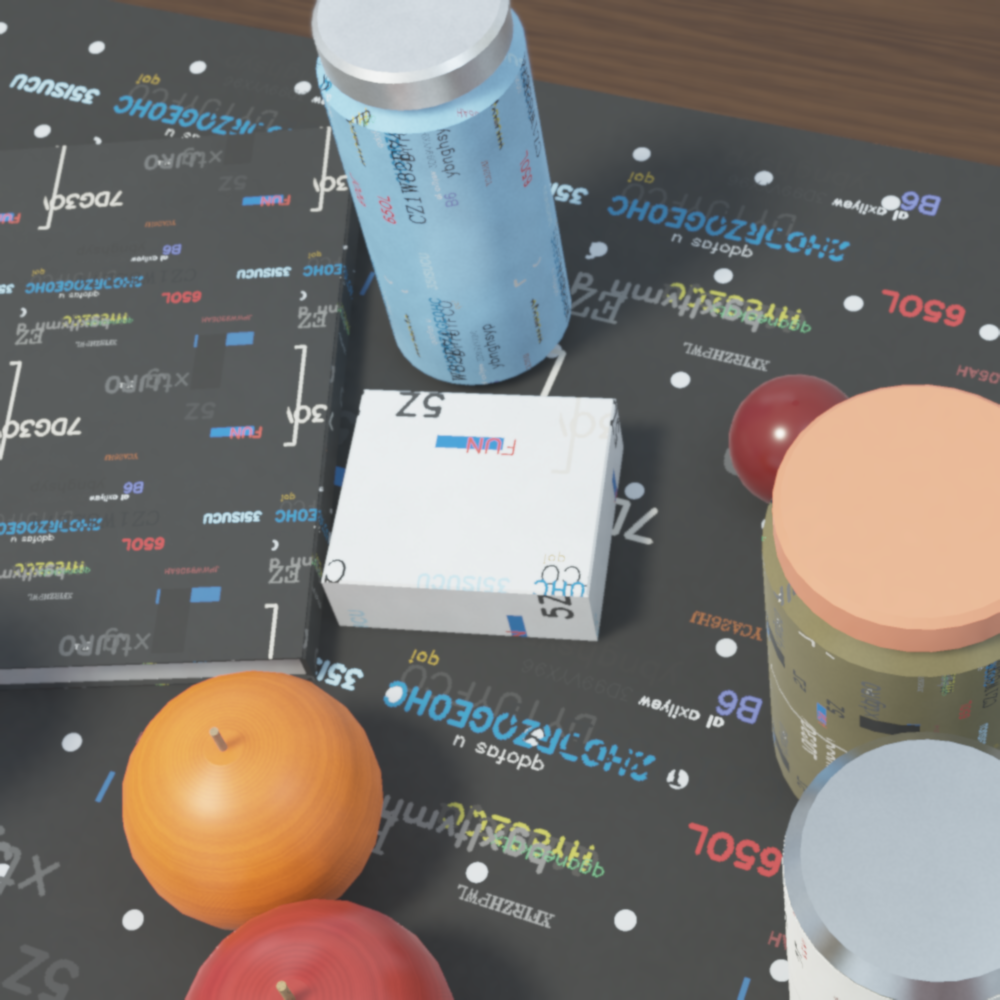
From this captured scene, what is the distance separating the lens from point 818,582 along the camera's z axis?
18.86 inches

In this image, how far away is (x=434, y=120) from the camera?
58.0cm

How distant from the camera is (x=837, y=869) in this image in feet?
1.478

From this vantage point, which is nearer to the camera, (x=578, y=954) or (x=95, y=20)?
(x=578, y=954)

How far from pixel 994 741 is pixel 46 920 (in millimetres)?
286

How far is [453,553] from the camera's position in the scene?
621mm

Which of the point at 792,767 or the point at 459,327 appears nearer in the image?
the point at 792,767

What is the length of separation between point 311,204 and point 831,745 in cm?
30.3

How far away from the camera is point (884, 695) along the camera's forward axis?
49.5cm

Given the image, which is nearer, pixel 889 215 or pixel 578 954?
pixel 578 954

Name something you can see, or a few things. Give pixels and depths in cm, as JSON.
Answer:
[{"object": "box", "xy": [476, 514], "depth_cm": 62.7}]

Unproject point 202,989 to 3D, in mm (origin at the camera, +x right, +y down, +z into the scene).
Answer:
(-78, 128, 522)

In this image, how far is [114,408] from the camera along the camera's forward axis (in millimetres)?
688

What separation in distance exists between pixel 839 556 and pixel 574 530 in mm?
150

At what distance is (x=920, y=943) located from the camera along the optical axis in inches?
17.27

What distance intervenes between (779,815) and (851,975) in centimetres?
15.0

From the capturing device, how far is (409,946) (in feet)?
1.736

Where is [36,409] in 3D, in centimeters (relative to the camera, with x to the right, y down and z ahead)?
(-16.1, -3.1, 69.3)
